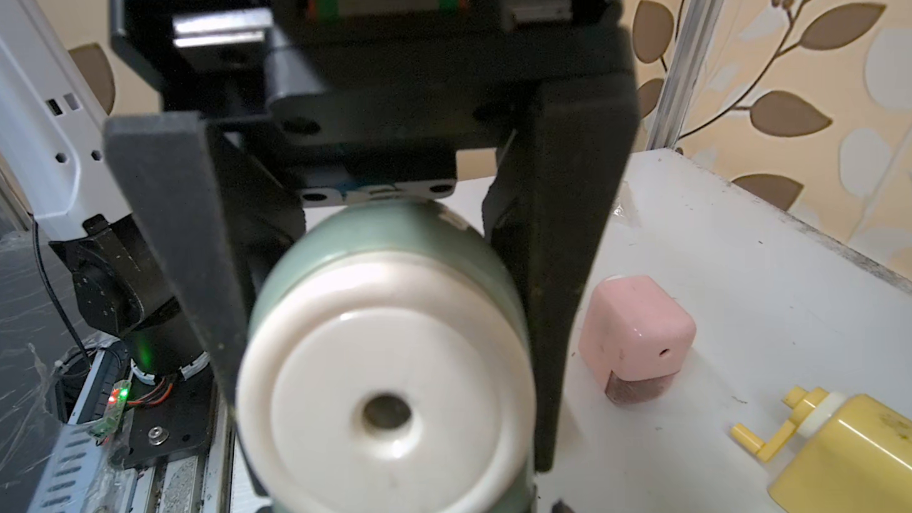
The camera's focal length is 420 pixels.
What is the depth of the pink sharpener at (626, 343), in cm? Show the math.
Actual size ≈ 8.4 cm
Opposite edges: (594, 377), (670, 297)
Size in pixels = √((670 − 594)² + (377 − 297)²) = 110 px
Depth = focal length × actual size / size in pixels = 420 × 8.4 / 110 = 32.1 cm
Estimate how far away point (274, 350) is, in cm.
7.1
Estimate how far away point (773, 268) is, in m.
0.48
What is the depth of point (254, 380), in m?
0.07
